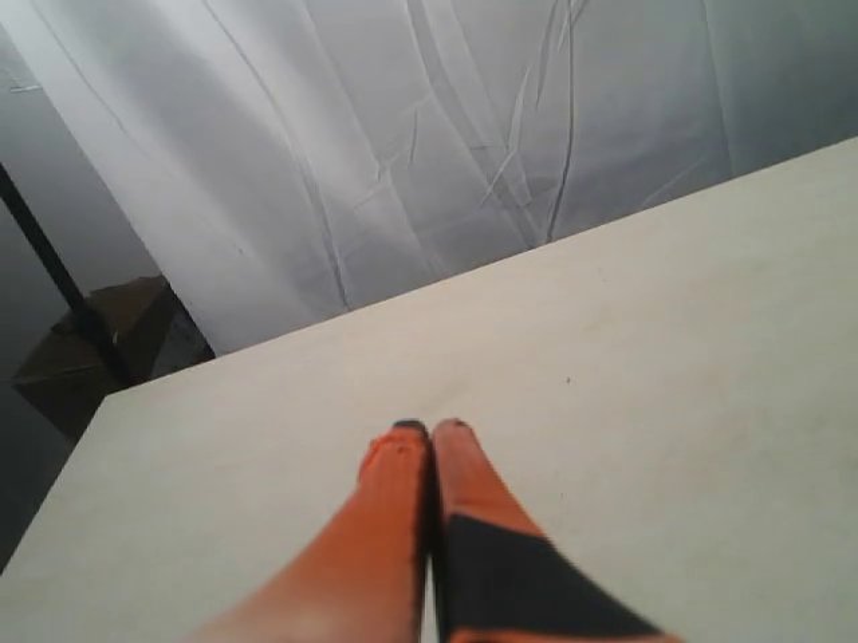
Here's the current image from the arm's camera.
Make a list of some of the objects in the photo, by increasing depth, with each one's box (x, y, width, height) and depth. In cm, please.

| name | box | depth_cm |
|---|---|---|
| white plastic curtain | [0, 0, 858, 352] | 79.1 |
| black metal pole | [0, 163, 135, 223] | 83.8 |
| brown cardboard box | [12, 277, 168, 165] | 86.7 |

